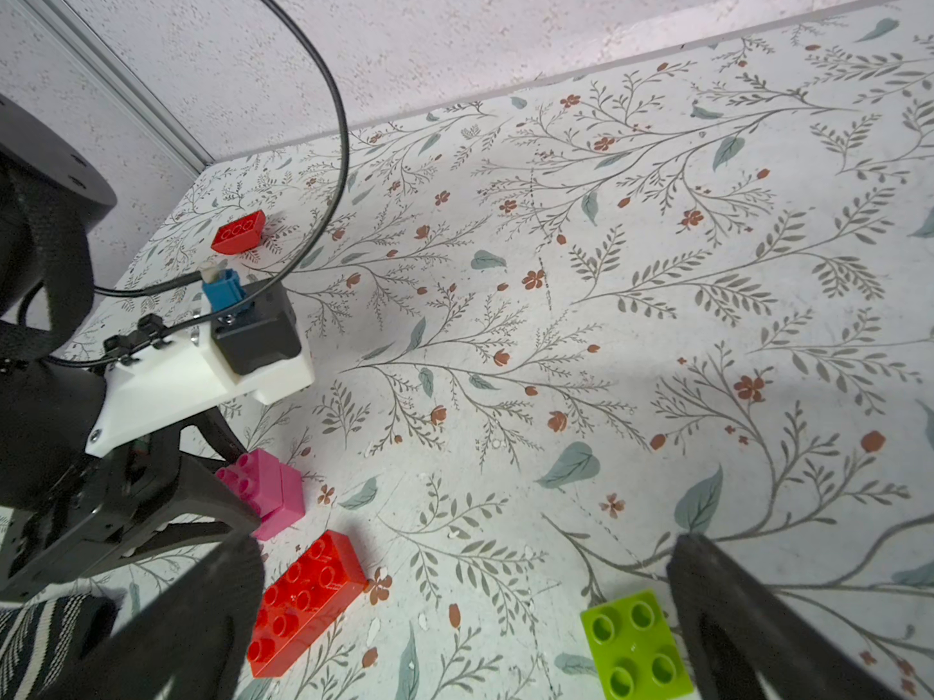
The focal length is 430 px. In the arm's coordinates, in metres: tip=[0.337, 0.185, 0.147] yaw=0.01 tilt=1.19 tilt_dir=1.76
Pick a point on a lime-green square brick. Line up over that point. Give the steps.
Lime-green square brick: at (639, 666)
Where the gripper would land: (582, 622)
Offset right in the image ≈ 0.019 m
Offset up in the image ≈ -0.014 m
Image right, in the arm's axes = (cos(yaw), sin(yaw)) = (cos(0.01), sin(0.01)) = (1.000, 0.010)
Image up, in the arm's axes = (-sin(yaw), cos(yaw)) = (-0.010, 1.000)
Move = offset right × image right + offset up × image up = 0.019 × (1.000, 0.010) + (-0.014) × (-0.010, 1.000) = (0.019, -0.014) m
New position = tip + move = (0.337, 0.185) + (0.019, -0.014) = (0.356, 0.171) m
Length of the move = √(0.019² + (-0.014)²) = 0.024 m
Lined up before the move (within 0.02 m)? 0.024 ≥ 0.02, so no
